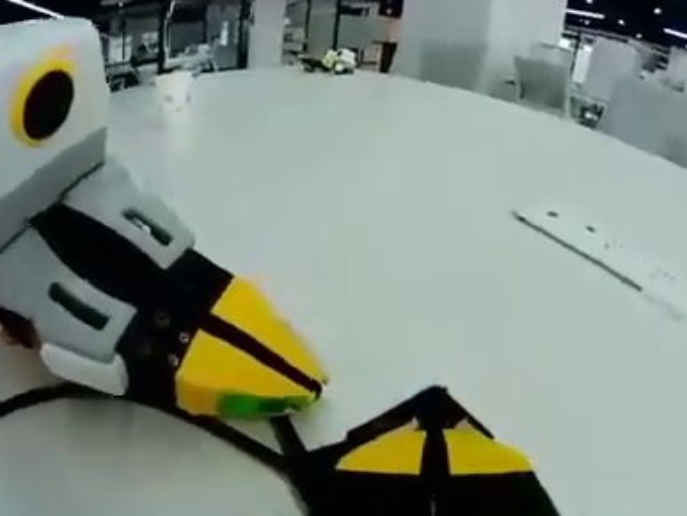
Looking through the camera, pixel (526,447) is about 12cm away.
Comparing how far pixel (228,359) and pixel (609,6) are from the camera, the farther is pixel (609,6).
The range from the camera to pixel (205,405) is 11cm.
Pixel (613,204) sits 31cm from the camera.
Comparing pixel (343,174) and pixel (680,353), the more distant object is pixel (343,174).
